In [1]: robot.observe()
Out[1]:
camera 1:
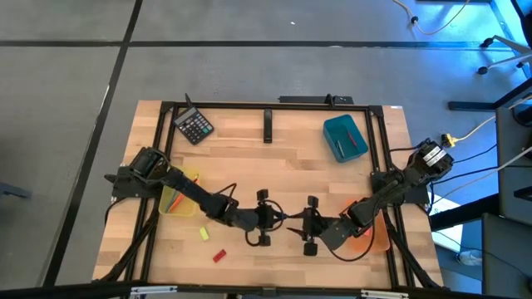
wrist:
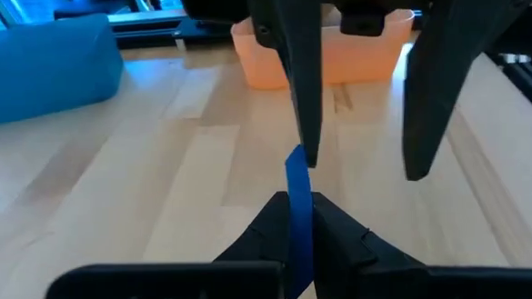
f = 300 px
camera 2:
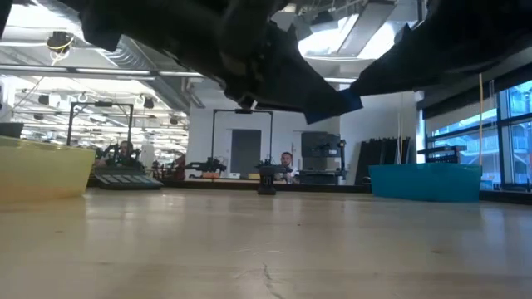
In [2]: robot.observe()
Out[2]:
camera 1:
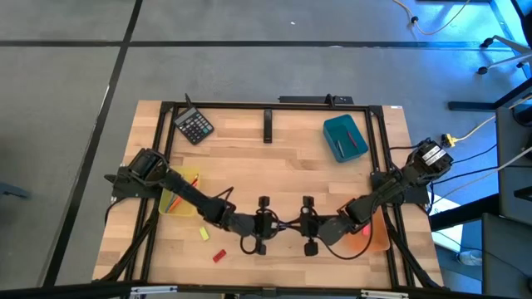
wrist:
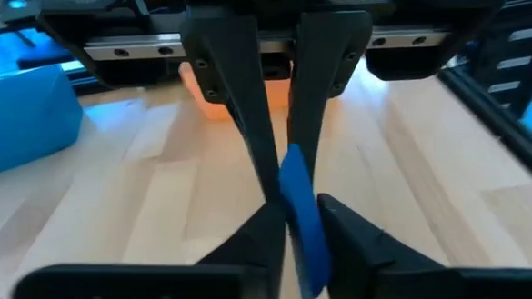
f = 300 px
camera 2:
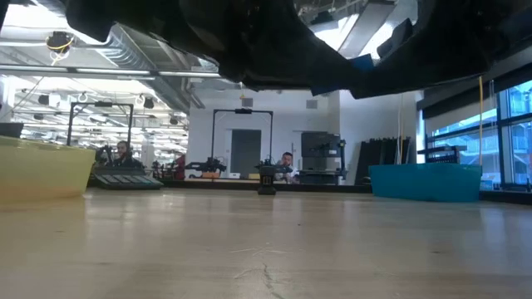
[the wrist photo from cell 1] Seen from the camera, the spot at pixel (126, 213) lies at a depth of 241 mm.
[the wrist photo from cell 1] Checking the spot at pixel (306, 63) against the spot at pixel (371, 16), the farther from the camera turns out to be the spot at pixel (371, 16).
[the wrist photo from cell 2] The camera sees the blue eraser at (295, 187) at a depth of 99 mm.
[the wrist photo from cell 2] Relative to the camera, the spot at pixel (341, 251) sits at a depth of 73 mm.
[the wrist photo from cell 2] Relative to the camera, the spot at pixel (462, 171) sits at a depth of 238 mm.
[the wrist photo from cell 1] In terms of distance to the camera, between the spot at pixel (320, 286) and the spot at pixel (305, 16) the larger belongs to the spot at pixel (305, 16).
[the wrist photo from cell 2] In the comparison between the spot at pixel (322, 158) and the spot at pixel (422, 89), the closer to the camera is the spot at pixel (322, 158).
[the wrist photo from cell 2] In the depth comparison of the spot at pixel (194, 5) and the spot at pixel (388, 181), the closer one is the spot at pixel (194, 5).
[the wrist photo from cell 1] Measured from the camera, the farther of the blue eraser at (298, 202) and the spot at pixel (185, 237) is the spot at pixel (185, 237).
